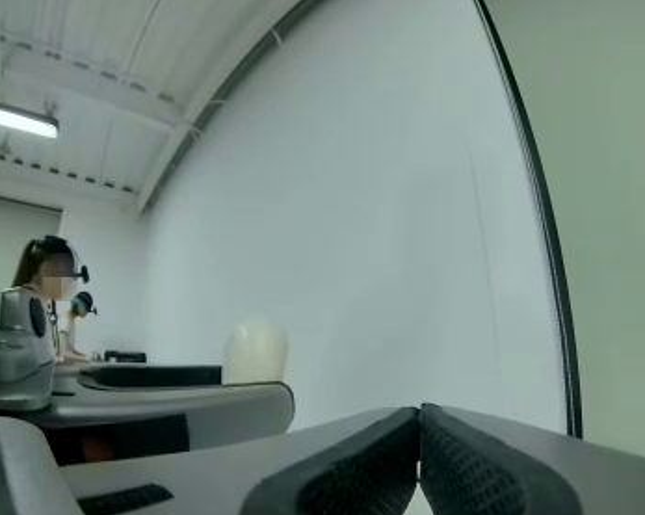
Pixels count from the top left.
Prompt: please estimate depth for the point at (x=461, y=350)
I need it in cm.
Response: 47.3cm.

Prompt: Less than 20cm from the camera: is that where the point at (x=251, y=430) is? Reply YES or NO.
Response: YES.

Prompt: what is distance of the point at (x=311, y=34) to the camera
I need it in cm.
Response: 127.3cm.

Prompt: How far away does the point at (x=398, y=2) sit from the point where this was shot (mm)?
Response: 840mm.

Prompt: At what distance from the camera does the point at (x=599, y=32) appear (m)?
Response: 0.424m.

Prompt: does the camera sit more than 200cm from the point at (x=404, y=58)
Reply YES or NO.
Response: NO.

